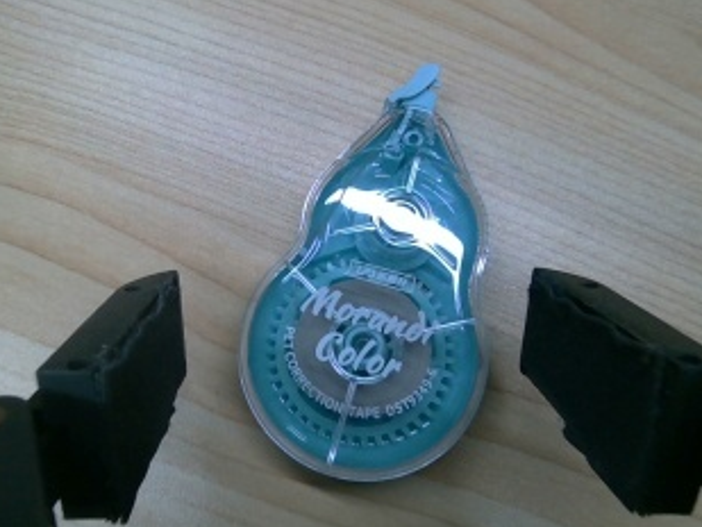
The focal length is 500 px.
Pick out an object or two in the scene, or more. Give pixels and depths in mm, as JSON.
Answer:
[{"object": "teal correction tape dispenser", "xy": [373, 321], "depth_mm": 102}]

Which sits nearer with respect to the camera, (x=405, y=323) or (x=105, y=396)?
(x=105, y=396)

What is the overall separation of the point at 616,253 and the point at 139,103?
12.8cm

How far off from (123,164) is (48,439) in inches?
3.27

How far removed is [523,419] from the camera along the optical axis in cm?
11.6

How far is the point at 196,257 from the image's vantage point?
0.392ft

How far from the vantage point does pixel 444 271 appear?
10.8 centimetres

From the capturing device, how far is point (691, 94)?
0.137 meters

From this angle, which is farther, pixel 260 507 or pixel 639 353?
pixel 260 507

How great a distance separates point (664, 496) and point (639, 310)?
25 mm

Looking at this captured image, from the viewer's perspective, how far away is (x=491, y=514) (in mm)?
111

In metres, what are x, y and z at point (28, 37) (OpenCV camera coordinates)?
(-0.090, -0.063, 0.130)

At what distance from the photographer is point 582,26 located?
0.140 meters

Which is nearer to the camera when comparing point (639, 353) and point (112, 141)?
point (639, 353)

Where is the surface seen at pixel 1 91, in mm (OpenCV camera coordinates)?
(-95, -47, 126)

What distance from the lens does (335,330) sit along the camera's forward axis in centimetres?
10.1

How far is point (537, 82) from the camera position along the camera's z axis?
0.444 feet

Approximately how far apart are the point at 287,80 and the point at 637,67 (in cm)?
9.4
